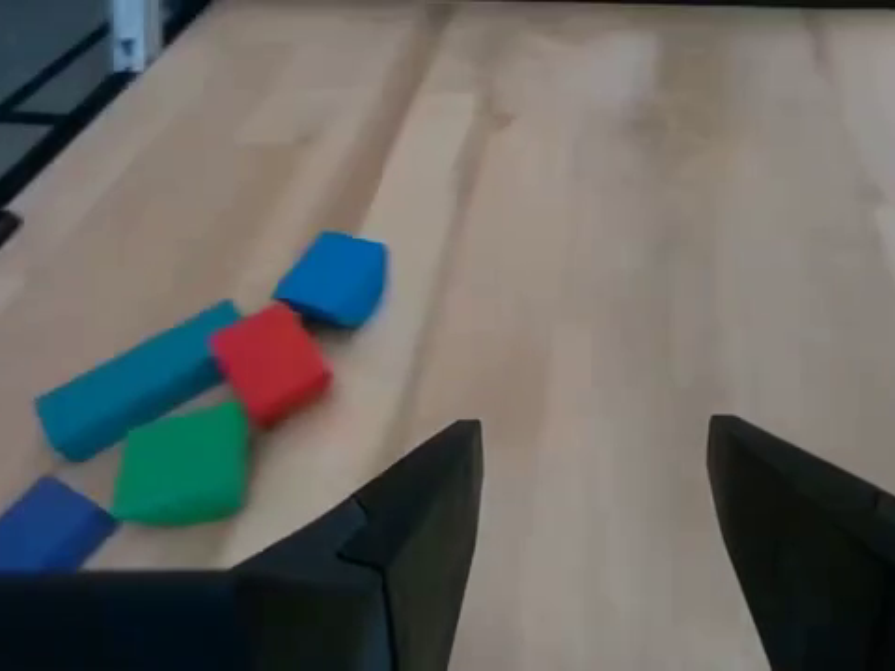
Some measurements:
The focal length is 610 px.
(1) Would pulling the red block at column 271, row 364 to the right bring it closer to the centre of the photo?
Solution: Yes
(2) In the camera view, is neither 'the gripper is left of the red block at column 271, row 364' nor 'the red block at column 271, row 364 is right of the gripper' false?
Solution: No
(3) Gripper shoves the small blue block at column 334, row 276 sideways, camera view: which way does it go, left or right?
Solution: Left
